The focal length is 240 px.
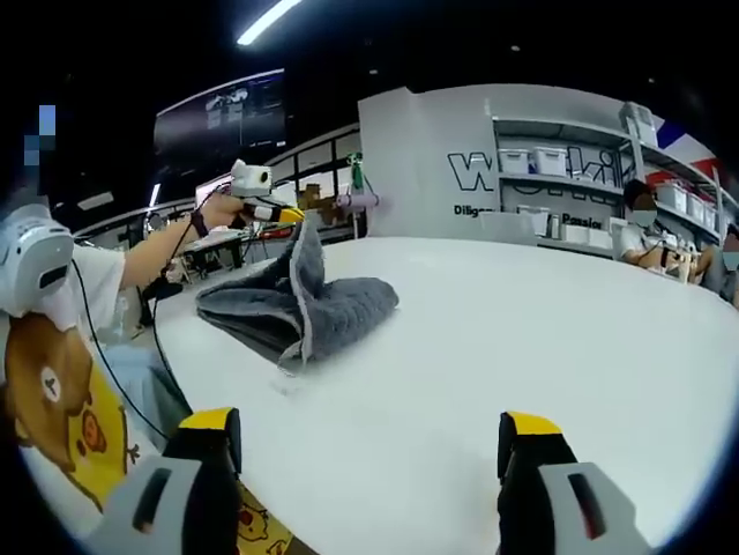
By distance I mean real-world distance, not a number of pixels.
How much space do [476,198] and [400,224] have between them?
0.995 meters

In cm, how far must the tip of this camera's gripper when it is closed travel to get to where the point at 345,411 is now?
6.2

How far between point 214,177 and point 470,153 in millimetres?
2575

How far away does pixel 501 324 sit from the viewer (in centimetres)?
28.2

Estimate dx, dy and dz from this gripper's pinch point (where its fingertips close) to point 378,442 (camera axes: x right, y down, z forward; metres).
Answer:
(-0.007, 0.040, 0.013)

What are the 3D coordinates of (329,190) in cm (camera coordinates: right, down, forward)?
(-73.9, -191.2, 397.5)

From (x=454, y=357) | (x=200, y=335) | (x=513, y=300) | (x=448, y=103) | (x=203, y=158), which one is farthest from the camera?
(x=448, y=103)

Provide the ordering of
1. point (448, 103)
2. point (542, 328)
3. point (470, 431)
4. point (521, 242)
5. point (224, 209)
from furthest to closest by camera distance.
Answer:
point (448, 103) → point (521, 242) → point (224, 209) → point (542, 328) → point (470, 431)

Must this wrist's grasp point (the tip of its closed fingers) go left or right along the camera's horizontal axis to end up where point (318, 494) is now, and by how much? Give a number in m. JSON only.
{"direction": "left", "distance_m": 0.041}

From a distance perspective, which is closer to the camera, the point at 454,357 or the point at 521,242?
the point at 454,357

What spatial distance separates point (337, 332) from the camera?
0.240 meters

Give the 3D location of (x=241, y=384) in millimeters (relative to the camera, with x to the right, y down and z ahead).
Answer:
(-125, 83, 201)

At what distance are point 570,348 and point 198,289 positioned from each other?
0.823 m

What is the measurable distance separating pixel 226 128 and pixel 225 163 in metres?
0.141

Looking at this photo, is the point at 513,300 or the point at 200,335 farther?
the point at 513,300

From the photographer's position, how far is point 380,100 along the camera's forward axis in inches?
92.67

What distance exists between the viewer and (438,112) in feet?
7.211

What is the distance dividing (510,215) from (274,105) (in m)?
1.515

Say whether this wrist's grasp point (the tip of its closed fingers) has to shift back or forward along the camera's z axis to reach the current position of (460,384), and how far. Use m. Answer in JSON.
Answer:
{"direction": "forward", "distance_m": 0.061}

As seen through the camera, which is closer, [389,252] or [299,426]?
[299,426]

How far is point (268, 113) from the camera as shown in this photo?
0.619m

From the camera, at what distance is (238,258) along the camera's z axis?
88.9 centimetres

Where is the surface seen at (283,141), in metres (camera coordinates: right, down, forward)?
(-0.306, -0.544, 0.679)

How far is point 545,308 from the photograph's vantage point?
0.311m

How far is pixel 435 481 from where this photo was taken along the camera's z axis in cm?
10.7

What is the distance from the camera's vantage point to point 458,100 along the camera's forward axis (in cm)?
201.6

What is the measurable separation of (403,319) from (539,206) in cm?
264.2
